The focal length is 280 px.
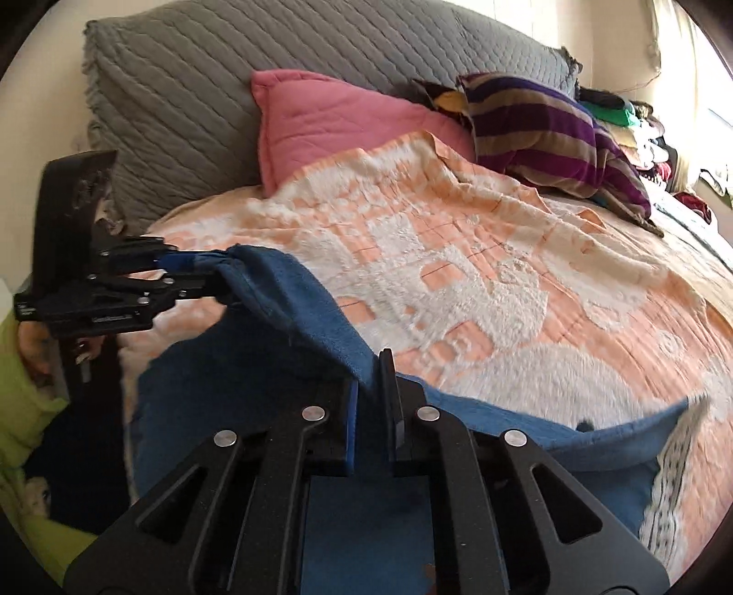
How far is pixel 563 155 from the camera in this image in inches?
17.03

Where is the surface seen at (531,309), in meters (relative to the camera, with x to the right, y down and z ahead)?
(0.189, 0.020, 0.282)

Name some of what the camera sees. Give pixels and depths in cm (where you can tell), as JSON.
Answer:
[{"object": "grey headboard", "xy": [206, 92], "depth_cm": 42.2}, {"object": "green sleeve", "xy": [23, 380]}]

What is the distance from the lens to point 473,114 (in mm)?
497

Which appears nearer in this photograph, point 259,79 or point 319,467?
point 319,467

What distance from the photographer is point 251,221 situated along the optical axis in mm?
432

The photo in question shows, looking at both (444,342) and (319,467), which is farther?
(444,342)

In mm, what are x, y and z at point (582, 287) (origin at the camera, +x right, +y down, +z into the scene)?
(293, -6, 299)

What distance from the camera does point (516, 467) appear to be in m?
0.053

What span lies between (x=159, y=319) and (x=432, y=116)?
0.666 metres

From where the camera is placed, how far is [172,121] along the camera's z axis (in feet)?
1.358

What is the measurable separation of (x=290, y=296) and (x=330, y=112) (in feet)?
1.605

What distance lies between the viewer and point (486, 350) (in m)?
0.249

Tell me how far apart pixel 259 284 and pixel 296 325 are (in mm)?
46

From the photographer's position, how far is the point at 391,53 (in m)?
0.564

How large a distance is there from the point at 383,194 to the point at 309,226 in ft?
0.505

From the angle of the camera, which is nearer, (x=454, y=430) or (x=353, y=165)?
(x=454, y=430)

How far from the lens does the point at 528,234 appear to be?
1.241 ft
